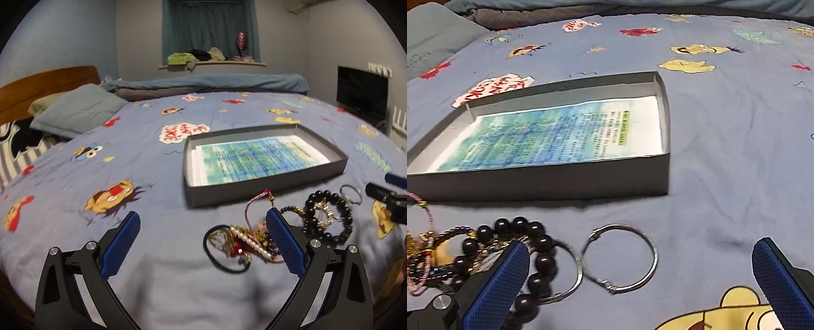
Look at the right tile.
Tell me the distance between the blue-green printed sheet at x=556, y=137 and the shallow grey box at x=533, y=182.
108 millimeters.
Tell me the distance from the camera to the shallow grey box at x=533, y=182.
206 millimeters.
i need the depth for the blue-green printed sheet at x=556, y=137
304 millimeters.
